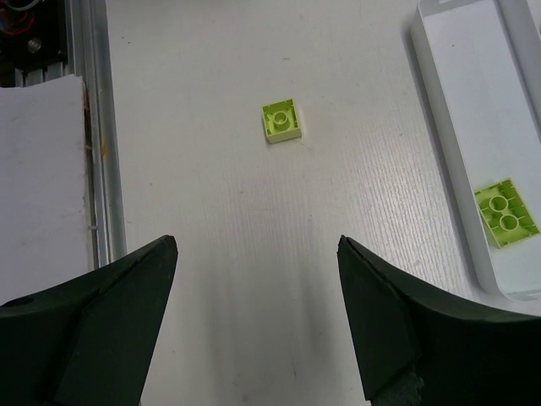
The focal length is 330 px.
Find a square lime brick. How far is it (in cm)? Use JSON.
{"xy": [510, 223], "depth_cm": 25.6}
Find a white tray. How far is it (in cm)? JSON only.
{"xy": [478, 46], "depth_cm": 29.5}
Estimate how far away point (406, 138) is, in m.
0.300
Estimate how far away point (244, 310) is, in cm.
30.9
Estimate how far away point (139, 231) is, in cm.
34.7
